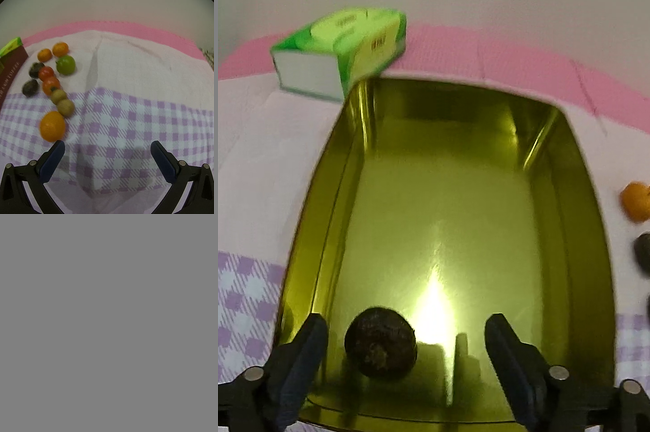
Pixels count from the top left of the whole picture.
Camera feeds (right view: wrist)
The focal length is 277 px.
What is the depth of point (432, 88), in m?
0.198
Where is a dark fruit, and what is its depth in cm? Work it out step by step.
Pixel: (381, 341)
Endpoints: (344, 336), (417, 351)
Size in the image = √((417 - 344)² + (351 - 336)²) = 75 px
Physical size ≈ 3.9 cm
Distance from the camera = focal length · physical size / size in the image = 277 · 3.9 / 75 = 14.4 cm
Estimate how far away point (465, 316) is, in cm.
16.7
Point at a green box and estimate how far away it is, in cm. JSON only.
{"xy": [341, 51], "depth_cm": 19.6}
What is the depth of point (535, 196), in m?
0.204
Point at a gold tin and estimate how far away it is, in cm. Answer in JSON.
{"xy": [594, 228], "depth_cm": 14.8}
